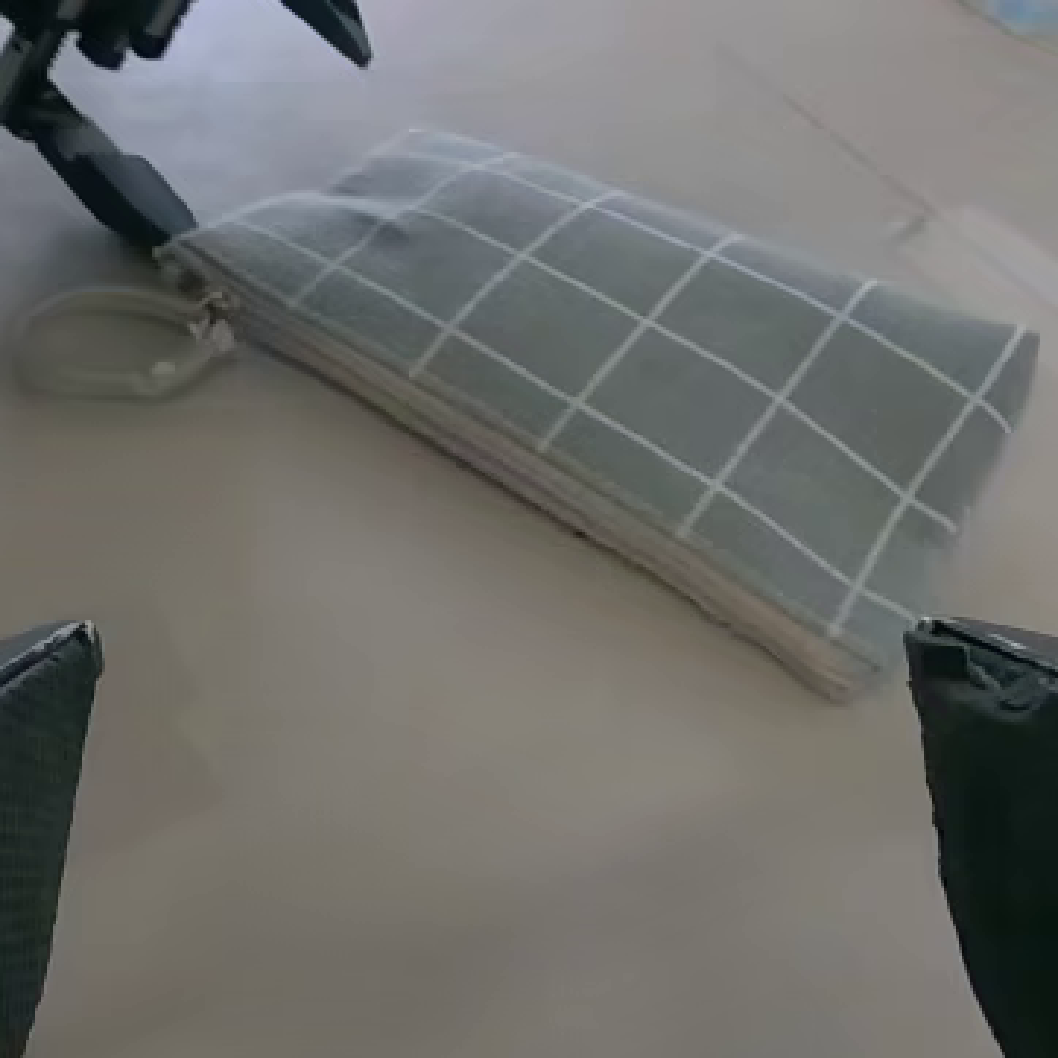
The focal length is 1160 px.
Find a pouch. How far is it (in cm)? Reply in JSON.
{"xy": [644, 407], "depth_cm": 30.2}
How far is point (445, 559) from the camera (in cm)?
28.3
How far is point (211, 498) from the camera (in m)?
0.290
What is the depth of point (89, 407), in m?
0.309
